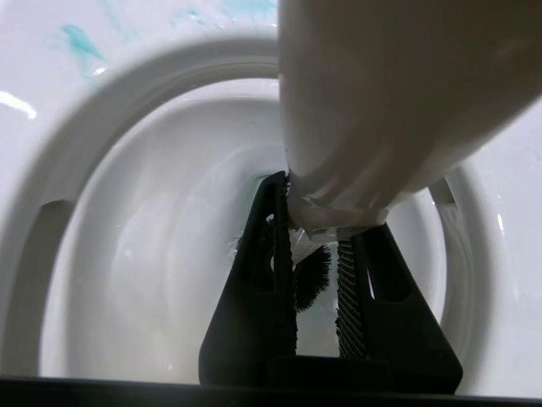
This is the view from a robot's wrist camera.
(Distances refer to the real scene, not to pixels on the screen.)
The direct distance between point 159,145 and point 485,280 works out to 9.5 inches.
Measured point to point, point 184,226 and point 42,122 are 6.4 inches apart.
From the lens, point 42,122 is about 8.0 inches away.
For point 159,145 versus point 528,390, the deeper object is point 159,145.
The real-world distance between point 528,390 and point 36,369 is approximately 12.2 inches.
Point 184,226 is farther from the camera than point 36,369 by 3.7 inches.
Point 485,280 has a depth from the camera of 8.3 inches.
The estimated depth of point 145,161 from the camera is 11.3 inches.
